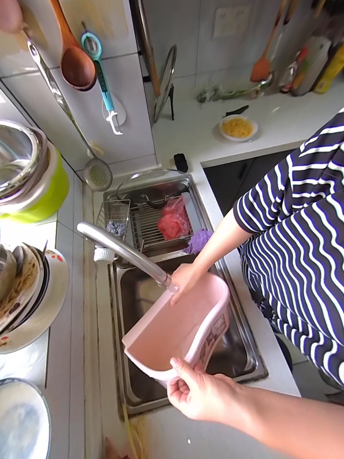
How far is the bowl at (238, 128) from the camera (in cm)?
87.6
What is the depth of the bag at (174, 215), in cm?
73.9
